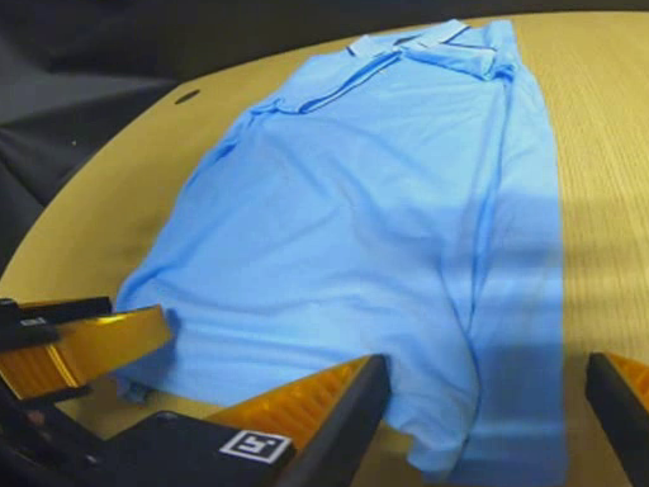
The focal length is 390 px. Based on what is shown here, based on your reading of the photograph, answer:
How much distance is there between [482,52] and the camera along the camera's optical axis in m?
0.344

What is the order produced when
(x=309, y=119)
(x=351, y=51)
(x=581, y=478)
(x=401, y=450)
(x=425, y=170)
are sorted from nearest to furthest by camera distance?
(x=581, y=478), (x=401, y=450), (x=425, y=170), (x=309, y=119), (x=351, y=51)

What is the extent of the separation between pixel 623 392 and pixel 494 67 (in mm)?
362

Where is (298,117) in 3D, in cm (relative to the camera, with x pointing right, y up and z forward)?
(-3.9, 15.4, 40.9)

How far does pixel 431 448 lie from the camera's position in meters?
0.136

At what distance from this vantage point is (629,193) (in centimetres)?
16.7

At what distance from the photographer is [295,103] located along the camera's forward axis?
437 millimetres

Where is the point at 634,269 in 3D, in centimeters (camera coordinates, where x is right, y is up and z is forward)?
(14.5, -1.7, 14.0)

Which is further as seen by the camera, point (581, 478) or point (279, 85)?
point (279, 85)

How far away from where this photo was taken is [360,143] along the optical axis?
316mm

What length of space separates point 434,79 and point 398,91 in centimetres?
4.2

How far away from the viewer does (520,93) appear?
278 mm

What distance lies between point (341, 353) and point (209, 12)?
75.2 centimetres

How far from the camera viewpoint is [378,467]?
0.143m

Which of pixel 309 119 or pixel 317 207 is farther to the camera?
pixel 309 119

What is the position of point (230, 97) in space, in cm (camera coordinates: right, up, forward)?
(-19.5, 27.7, 61.7)

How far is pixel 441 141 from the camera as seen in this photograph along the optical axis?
0.275m

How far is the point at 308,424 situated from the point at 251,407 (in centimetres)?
2.2

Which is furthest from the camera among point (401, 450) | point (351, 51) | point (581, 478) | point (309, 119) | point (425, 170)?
point (351, 51)

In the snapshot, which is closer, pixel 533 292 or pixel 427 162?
pixel 533 292

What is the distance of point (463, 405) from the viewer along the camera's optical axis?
0.142m

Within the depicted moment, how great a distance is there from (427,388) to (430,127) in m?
0.235

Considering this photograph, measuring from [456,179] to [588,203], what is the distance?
88mm
